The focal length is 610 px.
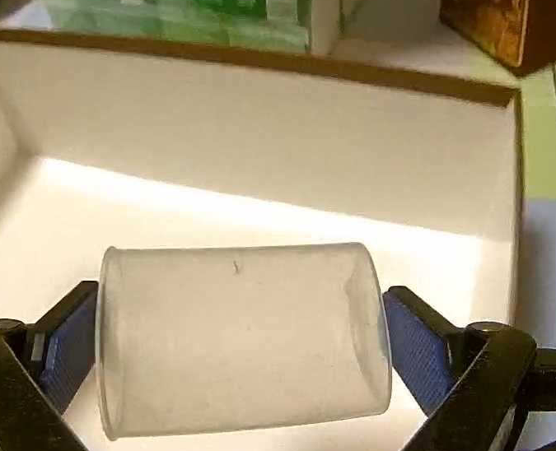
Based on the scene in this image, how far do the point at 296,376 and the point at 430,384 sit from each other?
29 mm

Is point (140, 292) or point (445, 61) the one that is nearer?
point (140, 292)

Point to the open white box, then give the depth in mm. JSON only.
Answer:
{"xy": [263, 115], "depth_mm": 337}

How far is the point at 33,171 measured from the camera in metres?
0.428

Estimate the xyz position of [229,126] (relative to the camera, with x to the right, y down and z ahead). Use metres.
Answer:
(-0.028, -0.057, 0.351)

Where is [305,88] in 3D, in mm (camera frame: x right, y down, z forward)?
(14, -71, 313)

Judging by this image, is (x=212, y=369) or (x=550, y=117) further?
(x=550, y=117)

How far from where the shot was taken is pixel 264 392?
123 mm

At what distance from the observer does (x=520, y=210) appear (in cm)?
23.2

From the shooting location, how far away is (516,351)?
3.47 inches

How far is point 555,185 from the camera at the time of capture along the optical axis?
0.387 meters

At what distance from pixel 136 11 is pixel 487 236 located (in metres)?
0.324

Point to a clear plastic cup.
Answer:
(242, 337)

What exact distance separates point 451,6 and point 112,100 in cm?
29.9

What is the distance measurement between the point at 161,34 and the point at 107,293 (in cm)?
39.1

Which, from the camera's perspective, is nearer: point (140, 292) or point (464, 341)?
point (464, 341)

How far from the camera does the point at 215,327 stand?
12.5 cm

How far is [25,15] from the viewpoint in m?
0.574

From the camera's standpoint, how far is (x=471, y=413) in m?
0.073
